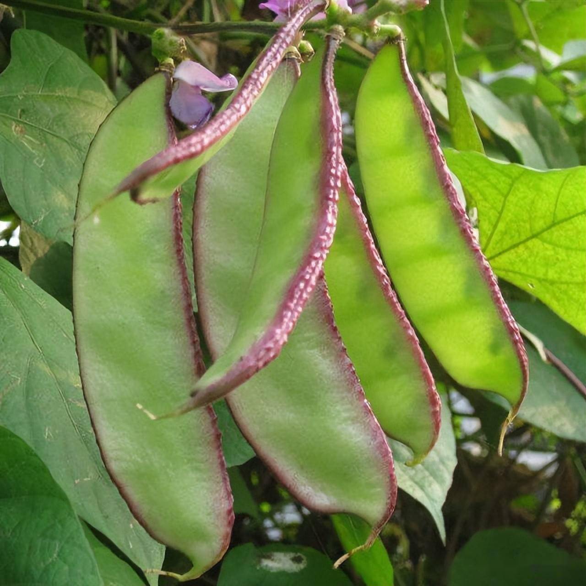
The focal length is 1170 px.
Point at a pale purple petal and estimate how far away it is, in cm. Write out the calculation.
Location: (204, 77)
Edges: (175, 69), (236, 87)
Apparent size = √((236 - 175)² + (87 - 69)²) = 64 px
Real size ≈ 1.4 cm
Distance from the camera = focal length · real size / apparent size = 1170 · 1.4 / 64 = 25.6 cm
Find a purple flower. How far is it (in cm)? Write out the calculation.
Location: (192, 92)
Edges: (179, 120), (209, 70)
Apparent size = √((209 - 179)² + (120 - 70)²) = 58 px
Real size ≈ 1.2 cm
Distance from the camera = focal length · real size / apparent size = 1170 · 1.2 / 58 = 24.2 cm
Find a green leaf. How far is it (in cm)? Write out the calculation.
Location: (429, 471)
Edges: (442, 540), (443, 397)
Apparent size = √((443 - 442)² + (540 - 397)²) = 143 px
Real size ≈ 4.0 cm
Distance from the camera = focal length · real size / apparent size = 1170 · 4.0 / 143 = 32.7 cm
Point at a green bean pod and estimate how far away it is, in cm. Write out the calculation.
Location: (147, 340)
Edges: (112, 112), (182, 579)
Apparent size = √((182 - 112)² + (579 - 112)²) = 472 px
Real size ≈ 9.4 cm
Distance from the camera = focal length · real size / apparent size = 1170 · 9.4 / 472 = 23.3 cm
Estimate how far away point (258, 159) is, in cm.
24.4
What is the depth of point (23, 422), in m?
0.261
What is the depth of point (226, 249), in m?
0.239
